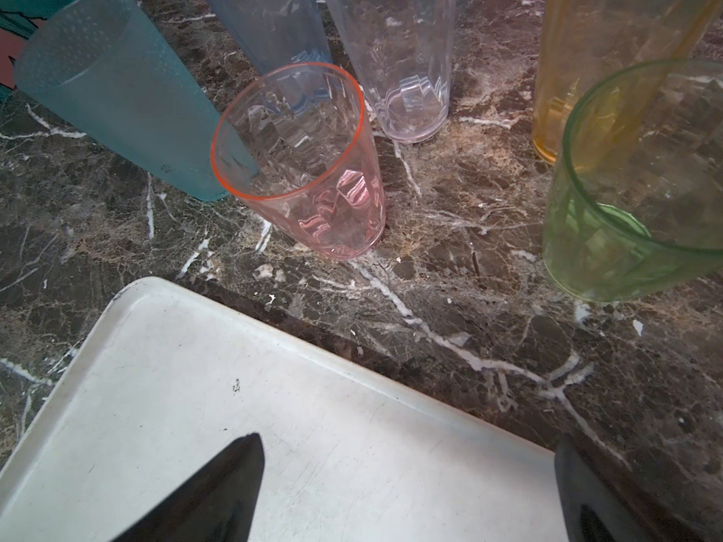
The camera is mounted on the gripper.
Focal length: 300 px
For a person standing opposite the camera and facing it, which side of the short pink tumbler at pixel (306, 187) is the tall amber tumbler at pixel (601, 36) on from their point of view, right or left?
Answer:
Left
Suppose a robot labels objects in order along a horizontal pass, and the teal tumbler at pixel (98, 66) gets an earlier label than the tall amber tumbler at pixel (601, 36). Did it start at the left or right?
Answer:
Left
Does the right half of the photo contain more or less of the tray at pixel (182, 375) than the left half?
Answer:
Less
Scanning the camera image from right to left, does the short pink tumbler at pixel (306, 187) show up earlier than the gripper?
Answer:
No
